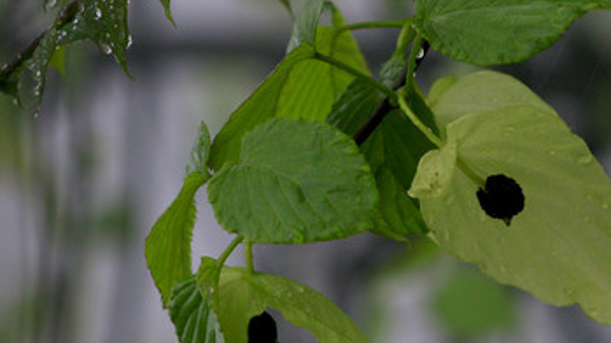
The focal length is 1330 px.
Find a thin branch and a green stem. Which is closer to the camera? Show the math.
Thin branch: pixel (426, 46), depth ≈ 56.7 cm
Green stem: pixel (356, 74), depth ≈ 49.9 cm
Comparison: 49.9 < 56.7
Answer: green stem
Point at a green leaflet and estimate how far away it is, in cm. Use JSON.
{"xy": [515, 2], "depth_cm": 44.6}
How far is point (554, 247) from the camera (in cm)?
50.3
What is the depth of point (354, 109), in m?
0.50
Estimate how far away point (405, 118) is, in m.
0.50
